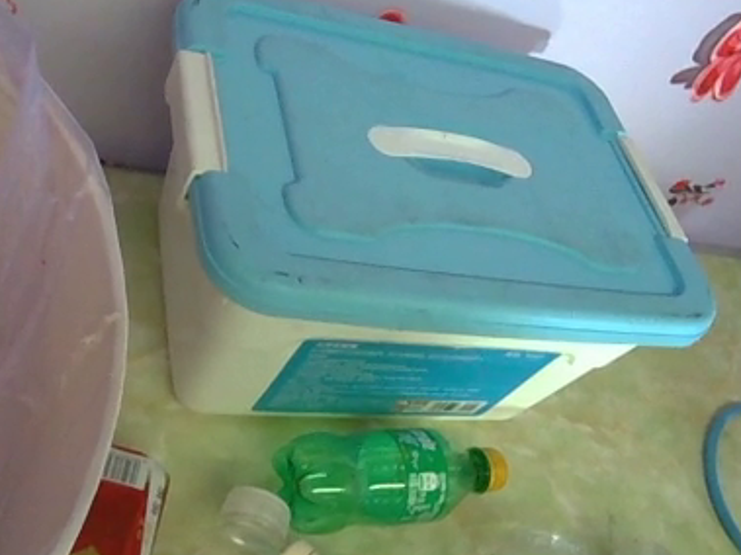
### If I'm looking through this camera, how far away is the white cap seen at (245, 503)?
About 45.1 centimetres

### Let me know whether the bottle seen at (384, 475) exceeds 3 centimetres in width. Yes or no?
Yes

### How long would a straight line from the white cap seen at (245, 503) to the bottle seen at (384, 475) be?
About 8.7 centimetres

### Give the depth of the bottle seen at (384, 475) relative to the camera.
About 46.9 centimetres

